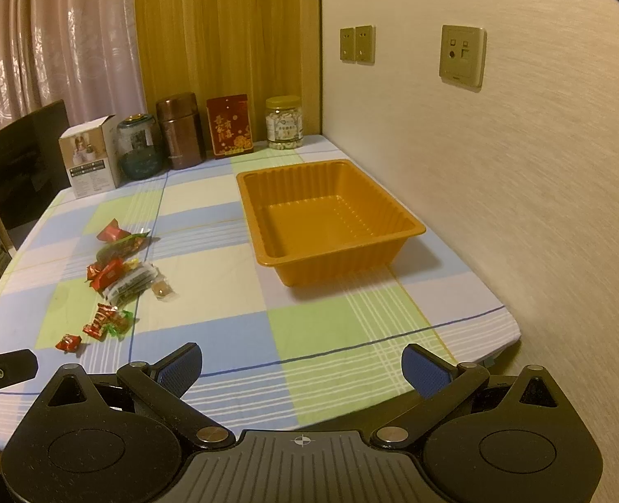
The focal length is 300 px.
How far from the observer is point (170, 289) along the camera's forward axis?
0.387m

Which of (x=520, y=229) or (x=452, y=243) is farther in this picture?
(x=452, y=243)

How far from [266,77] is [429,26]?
1.734ft

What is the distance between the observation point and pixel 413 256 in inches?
17.02

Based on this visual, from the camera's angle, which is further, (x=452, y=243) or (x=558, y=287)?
(x=452, y=243)

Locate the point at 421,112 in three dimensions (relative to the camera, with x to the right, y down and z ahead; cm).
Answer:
(18.5, -23.1, 44.6)

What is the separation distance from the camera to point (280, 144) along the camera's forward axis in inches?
31.33

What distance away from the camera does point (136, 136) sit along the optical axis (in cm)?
64.9

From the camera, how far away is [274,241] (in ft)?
1.526

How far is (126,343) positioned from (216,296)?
13.3 centimetres

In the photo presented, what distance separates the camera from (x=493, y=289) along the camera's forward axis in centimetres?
37.0

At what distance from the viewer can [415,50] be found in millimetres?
408

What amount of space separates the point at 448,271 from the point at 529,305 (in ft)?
0.429

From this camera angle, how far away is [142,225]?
0.531 m

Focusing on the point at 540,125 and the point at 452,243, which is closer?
the point at 540,125

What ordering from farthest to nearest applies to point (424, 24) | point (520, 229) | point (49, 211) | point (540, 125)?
point (49, 211) > point (424, 24) > point (520, 229) > point (540, 125)

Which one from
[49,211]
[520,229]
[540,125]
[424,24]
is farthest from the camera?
[49,211]

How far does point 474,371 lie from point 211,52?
883 millimetres

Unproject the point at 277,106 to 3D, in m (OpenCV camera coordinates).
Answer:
(-0.081, -0.384, 0.743)

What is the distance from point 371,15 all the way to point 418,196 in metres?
0.393

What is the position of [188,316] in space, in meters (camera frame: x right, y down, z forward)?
(-0.149, 0.078, 0.351)

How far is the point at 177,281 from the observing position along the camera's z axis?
1.319ft

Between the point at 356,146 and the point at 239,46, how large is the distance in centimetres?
42.7
